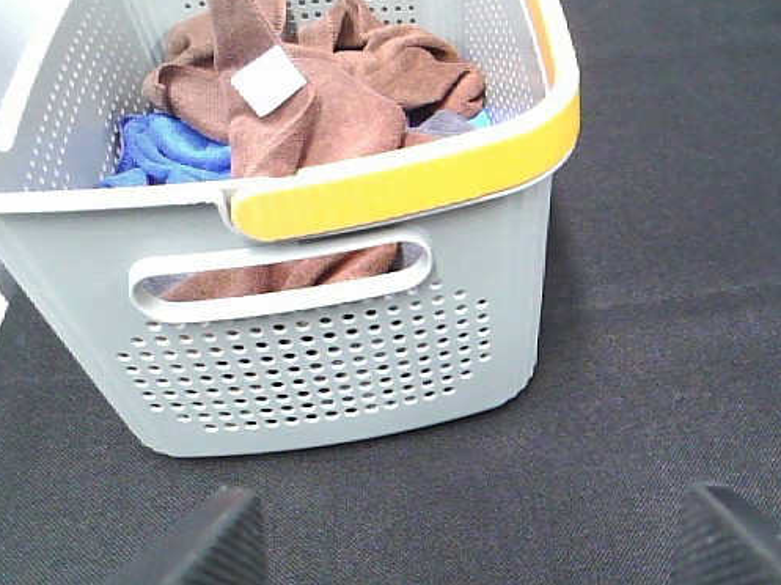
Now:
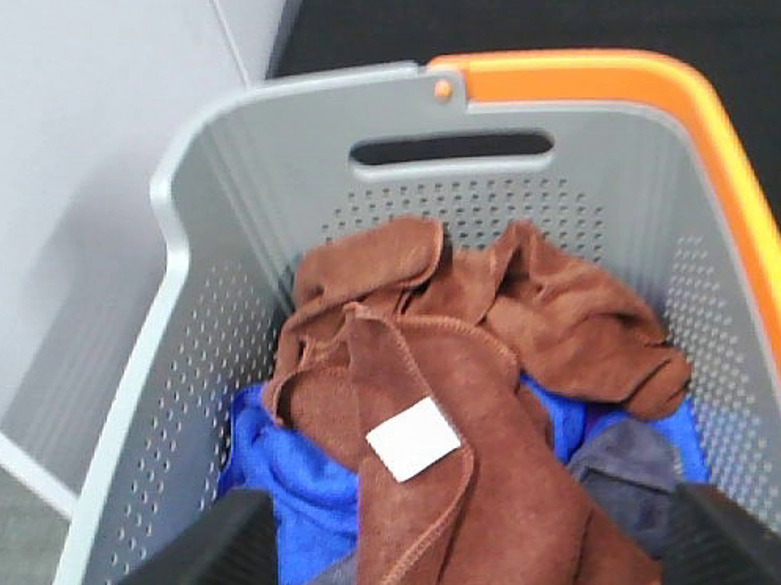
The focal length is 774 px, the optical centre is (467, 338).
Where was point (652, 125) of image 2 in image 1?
out of view
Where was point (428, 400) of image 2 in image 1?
[277, 47]
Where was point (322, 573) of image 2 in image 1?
hidden
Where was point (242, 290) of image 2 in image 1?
[119, 44]
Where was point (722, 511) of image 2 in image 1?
on the gripper
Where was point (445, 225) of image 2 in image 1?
[288, 3]
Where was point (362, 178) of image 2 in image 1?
out of view
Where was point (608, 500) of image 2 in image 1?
hidden
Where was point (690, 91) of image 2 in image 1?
out of view
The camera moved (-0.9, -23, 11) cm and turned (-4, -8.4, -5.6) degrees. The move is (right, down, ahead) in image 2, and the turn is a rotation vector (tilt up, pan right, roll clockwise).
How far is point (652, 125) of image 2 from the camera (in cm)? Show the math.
Same point in image 1: out of view, so can't triangulate
Depth by eye ≈ 39.0 cm
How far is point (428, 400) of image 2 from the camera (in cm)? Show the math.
Same point in image 1: (277, 47)
Lens distortion: small
With the camera's turn undone = (277, 47) rotated by (4, 8.4, 5.6) degrees = (422, -21)
Parallax in y = -21 - 400 = -421 px
Pixels from centre = -21 - 338 = -359 px
Depth = (focal length · move down - pixels from centre · move ahead) / parallax = (774 · (-23) - (-359) · 11) / (-421) = (-17802 - (-3949)) / (-421) = -13853 / (-421) = 32.9 cm
